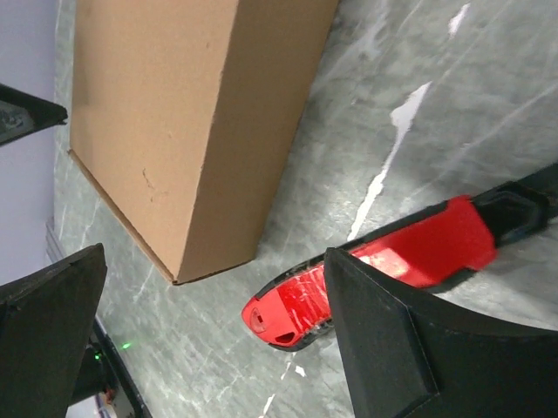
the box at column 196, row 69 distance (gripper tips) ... 84 mm
